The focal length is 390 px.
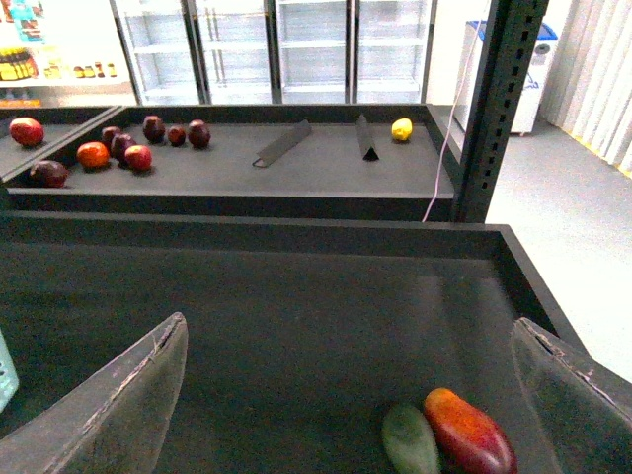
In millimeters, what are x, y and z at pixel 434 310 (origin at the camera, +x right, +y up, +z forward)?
(205, -119, 678)

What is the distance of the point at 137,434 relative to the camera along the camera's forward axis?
7.7 cm

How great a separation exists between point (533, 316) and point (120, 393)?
0.662 meters

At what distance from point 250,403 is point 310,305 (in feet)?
0.684

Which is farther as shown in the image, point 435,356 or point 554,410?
point 435,356

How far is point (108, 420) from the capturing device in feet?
0.220

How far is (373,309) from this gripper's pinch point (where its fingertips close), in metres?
0.596

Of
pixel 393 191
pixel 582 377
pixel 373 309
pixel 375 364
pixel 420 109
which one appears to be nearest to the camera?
pixel 582 377

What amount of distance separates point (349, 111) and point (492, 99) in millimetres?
894

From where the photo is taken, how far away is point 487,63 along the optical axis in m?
0.645

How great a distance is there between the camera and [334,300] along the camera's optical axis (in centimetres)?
70.1

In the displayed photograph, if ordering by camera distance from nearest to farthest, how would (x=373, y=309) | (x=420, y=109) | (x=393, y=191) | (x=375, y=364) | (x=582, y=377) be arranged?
1. (x=582, y=377)
2. (x=375, y=364)
3. (x=373, y=309)
4. (x=393, y=191)
5. (x=420, y=109)

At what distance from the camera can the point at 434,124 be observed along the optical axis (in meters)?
1.341

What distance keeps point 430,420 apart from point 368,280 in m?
0.310

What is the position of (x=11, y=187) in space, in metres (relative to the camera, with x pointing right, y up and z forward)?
(-0.798, 0.143, 1.019)

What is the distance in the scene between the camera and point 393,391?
0.542 meters

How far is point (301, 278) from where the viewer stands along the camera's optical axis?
75.2cm

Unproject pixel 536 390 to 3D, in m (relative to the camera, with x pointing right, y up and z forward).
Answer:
(0.051, -0.034, 0.089)

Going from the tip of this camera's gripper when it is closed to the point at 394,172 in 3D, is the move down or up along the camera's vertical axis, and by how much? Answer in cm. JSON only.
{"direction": "up", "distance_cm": 22.4}

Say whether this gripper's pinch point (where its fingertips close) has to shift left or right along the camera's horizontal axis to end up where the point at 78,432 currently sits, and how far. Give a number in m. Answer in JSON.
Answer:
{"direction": "left", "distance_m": 0.046}

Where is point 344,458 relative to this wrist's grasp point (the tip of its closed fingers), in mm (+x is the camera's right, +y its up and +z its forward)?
(25, -235, 364)

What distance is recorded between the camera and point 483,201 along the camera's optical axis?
763mm

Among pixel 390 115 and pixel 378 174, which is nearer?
pixel 378 174

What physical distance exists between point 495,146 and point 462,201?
0.439 ft

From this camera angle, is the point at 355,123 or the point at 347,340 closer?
the point at 347,340

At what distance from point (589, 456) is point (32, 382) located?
67.7 cm

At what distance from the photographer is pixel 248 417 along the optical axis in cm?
51.5
